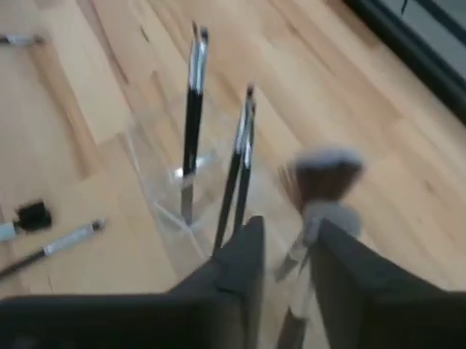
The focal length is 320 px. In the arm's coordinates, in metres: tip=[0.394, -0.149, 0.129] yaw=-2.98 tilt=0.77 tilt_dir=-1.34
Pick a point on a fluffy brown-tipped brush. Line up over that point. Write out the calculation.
Fluffy brown-tipped brush: pixel (321, 176)
Spot straight below the gripper: (285, 275)
Offset right in the picture ~ 0.015 m
Offset up in the picture ~ 0.025 m
Picture right, in the arm's axes = (cos(yaw), sin(yaw)) = (cos(-2.98), sin(-2.98)) = (-0.987, -0.161)
Picture up, in the arm's axes = (-sin(yaw), cos(yaw)) = (0.161, -0.987)
Move = offset right * picture right + offset up * picture up = 0.015 * (-0.987, -0.161) + 0.025 * (0.161, -0.987) = (-0.011, -0.027) m
Goal = tip + move = (0.394, -0.149) + (-0.011, -0.027) = (0.383, -0.176) m
Length of the move = sqrt((-0.011)**2 + (-0.027)**2) = 0.029 m
Lined up before moving (within 0.02 m)? 0.029 >= 0.02, so no
